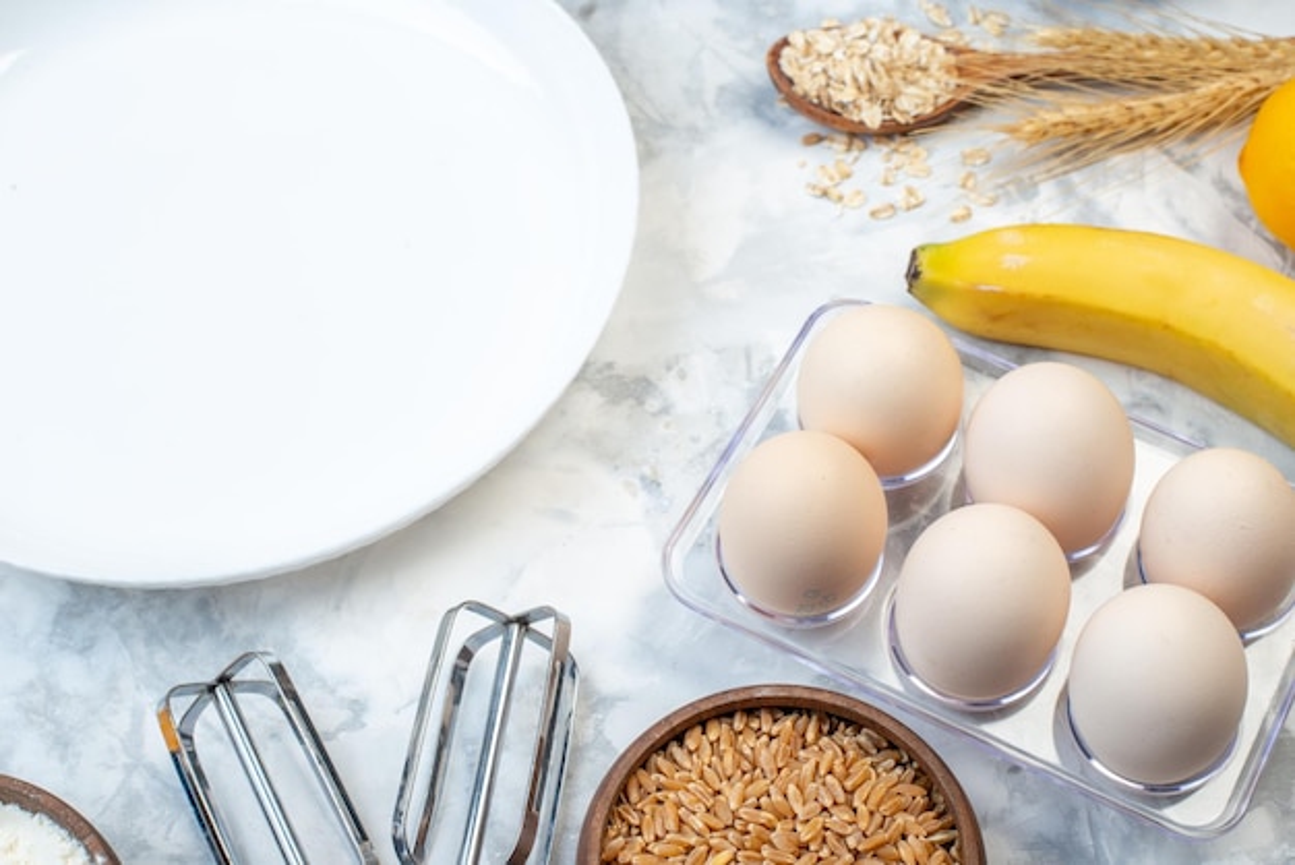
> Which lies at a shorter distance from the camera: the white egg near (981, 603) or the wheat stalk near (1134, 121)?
The white egg.
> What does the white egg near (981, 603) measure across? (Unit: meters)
Around 0.043 meters.
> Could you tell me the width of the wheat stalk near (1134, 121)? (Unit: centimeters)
Around 1.5 centimeters.
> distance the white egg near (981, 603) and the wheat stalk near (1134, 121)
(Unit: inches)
Around 7.4 inches.
